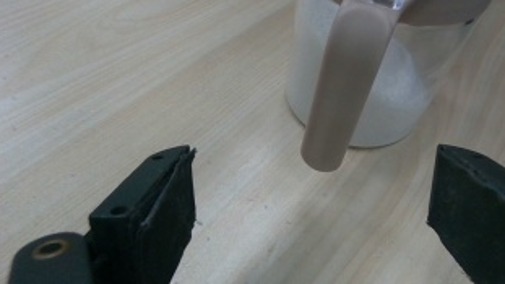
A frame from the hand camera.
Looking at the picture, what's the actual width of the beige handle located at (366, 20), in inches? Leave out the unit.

0.7

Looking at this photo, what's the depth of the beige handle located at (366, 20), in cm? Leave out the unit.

10.5

